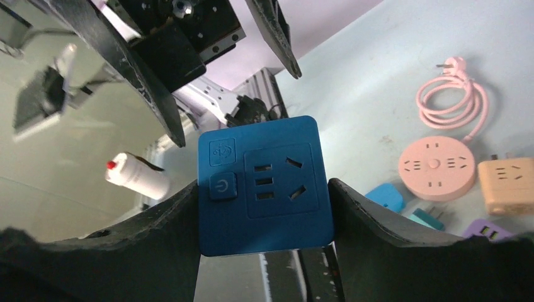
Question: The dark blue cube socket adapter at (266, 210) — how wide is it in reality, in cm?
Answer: Approx. 5.7 centimeters

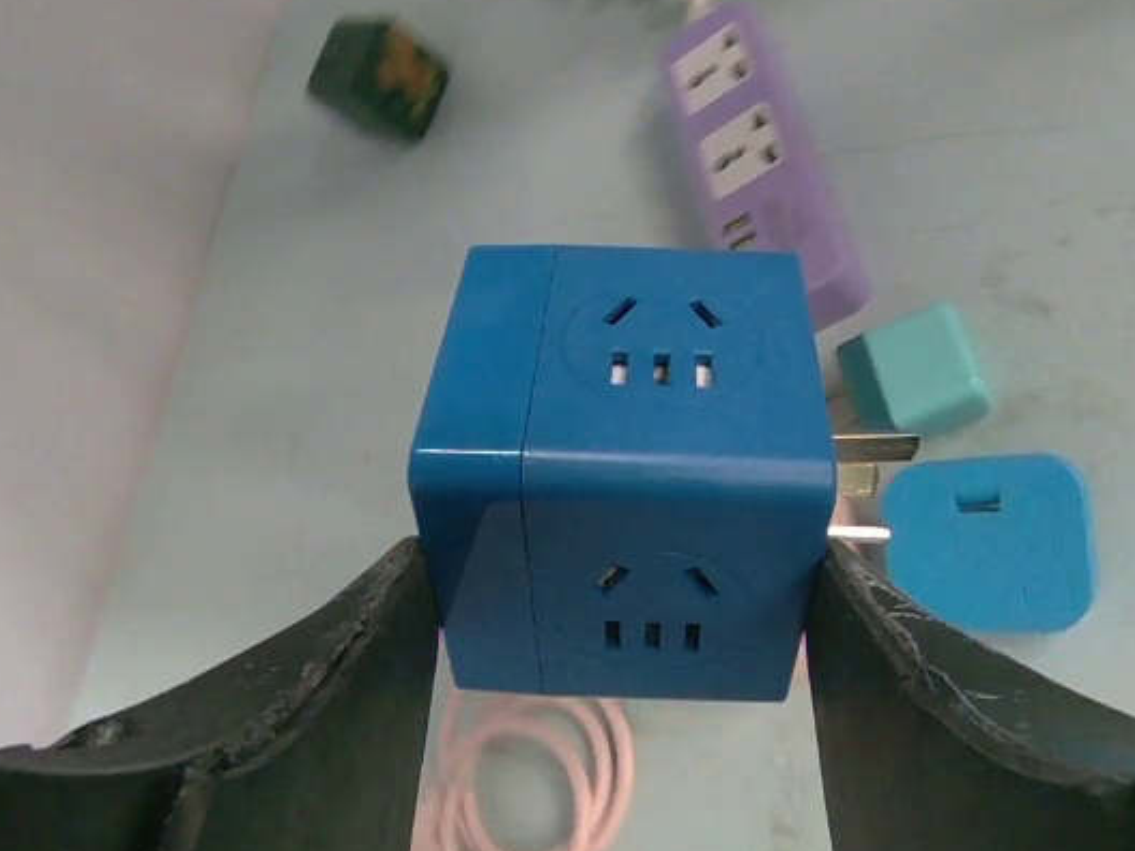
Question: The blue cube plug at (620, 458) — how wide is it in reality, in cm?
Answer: Approx. 5.7 centimeters

